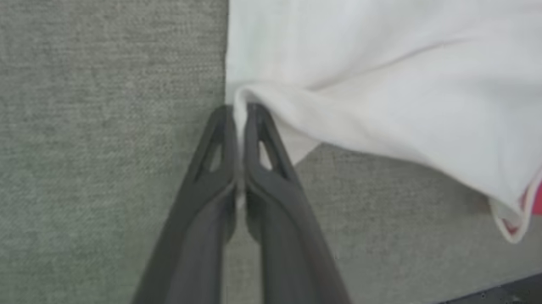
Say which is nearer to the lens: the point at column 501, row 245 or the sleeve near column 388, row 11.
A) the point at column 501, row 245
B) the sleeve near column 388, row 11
B)
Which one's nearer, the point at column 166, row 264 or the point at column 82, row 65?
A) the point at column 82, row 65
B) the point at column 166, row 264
B)
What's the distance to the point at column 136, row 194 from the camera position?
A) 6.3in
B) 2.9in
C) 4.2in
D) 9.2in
C)
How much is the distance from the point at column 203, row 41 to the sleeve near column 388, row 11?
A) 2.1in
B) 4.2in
A)
